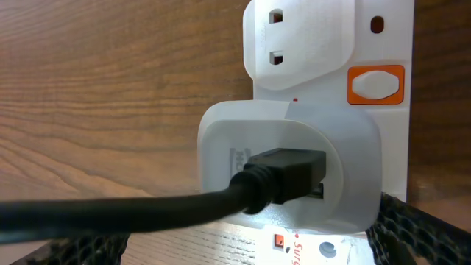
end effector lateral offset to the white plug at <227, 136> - Left 2 mm.
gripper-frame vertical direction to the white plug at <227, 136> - Up.
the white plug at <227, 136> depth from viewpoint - 90 mm.
